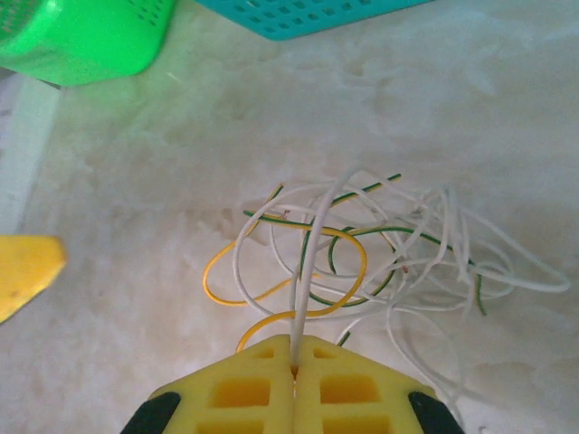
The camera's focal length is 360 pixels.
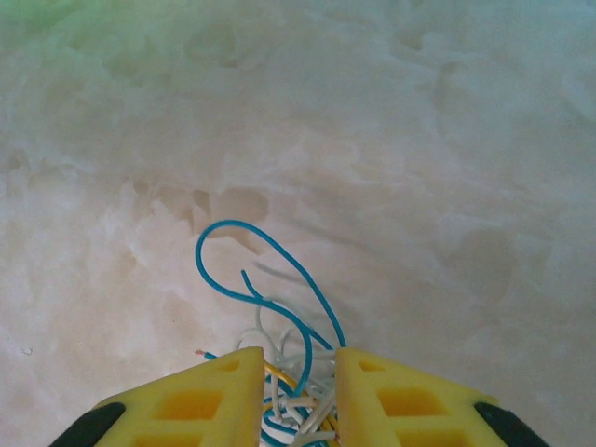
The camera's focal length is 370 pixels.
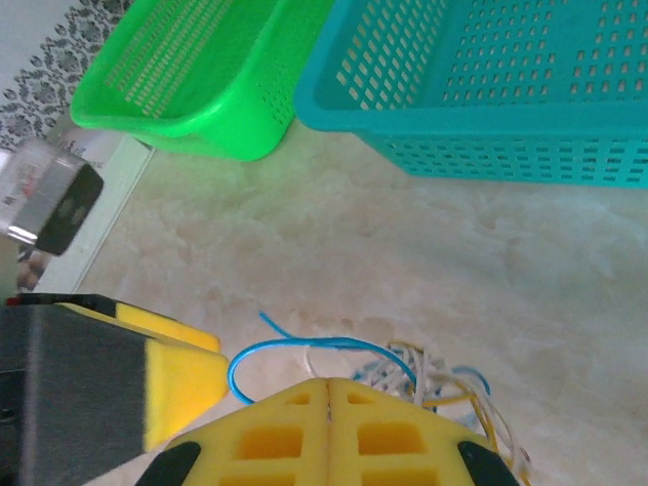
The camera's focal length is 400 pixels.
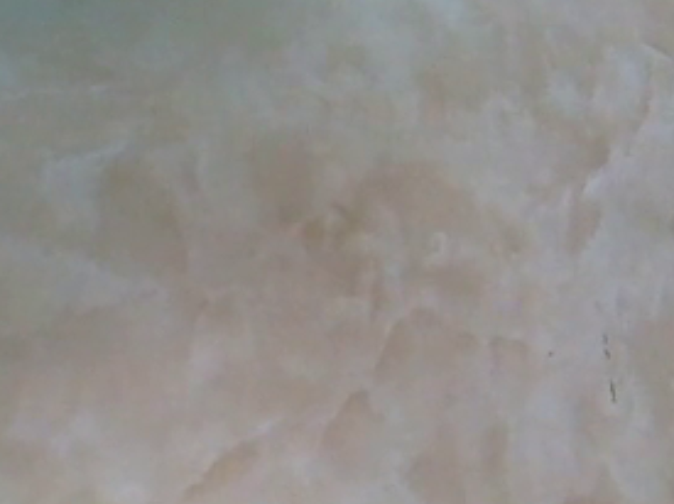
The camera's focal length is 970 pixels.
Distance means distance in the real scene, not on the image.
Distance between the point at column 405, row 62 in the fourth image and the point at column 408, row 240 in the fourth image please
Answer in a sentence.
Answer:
The point at column 405, row 62 in the fourth image and the point at column 408, row 240 in the fourth image are 0.050 m apart.
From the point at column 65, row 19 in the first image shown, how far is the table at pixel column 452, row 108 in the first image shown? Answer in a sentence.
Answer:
From the point at column 65, row 19 in the first image shown to the table at pixel column 452, row 108 in the first image shown it is 0.265 m.
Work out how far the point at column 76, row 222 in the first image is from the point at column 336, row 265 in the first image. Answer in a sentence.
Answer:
The distance separating the point at column 76, row 222 in the first image and the point at column 336, row 265 in the first image is roughly 0.281 m.
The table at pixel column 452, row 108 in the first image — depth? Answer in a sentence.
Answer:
The table at pixel column 452, row 108 in the first image has a depth from the camera of 0.165 m.
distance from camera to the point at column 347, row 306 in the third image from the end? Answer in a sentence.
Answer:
The point at column 347, row 306 in the third image from the end appears at a camera distance of 0.142 m.
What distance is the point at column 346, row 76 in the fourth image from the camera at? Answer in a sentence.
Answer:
From where the picture was taken, the point at column 346, row 76 in the fourth image is about 0.244 m away.
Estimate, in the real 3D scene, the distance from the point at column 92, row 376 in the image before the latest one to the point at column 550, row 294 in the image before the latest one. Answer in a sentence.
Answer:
Measured in 3D, the distance from the point at column 92, row 376 in the image before the latest one to the point at column 550, row 294 in the image before the latest one is 0.228 m.
